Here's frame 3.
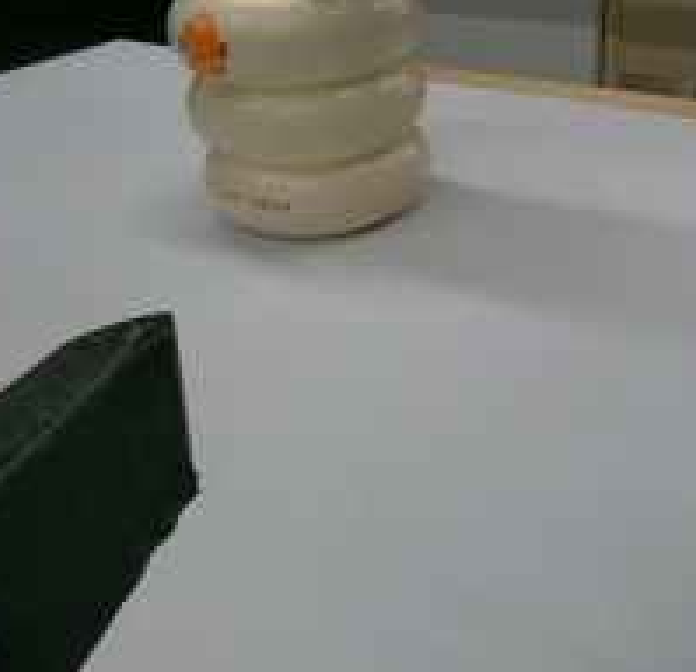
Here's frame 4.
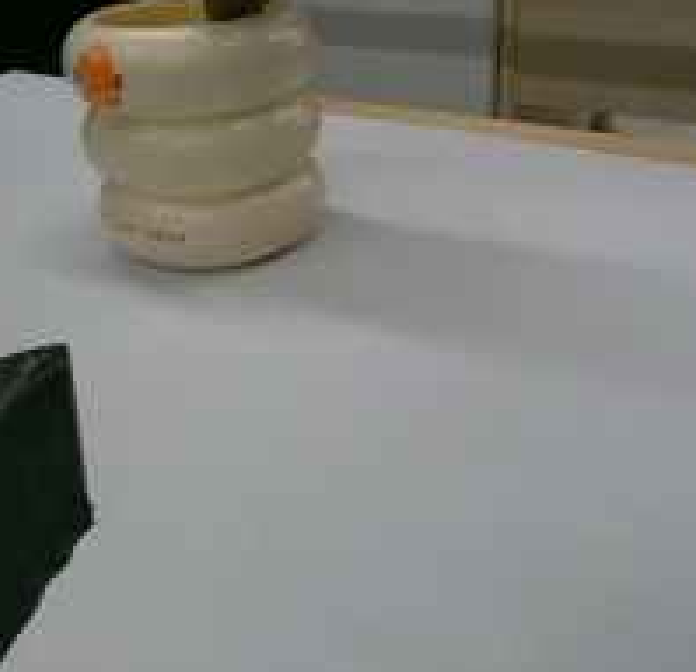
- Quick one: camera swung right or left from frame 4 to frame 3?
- left
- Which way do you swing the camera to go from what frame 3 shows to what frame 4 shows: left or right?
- right
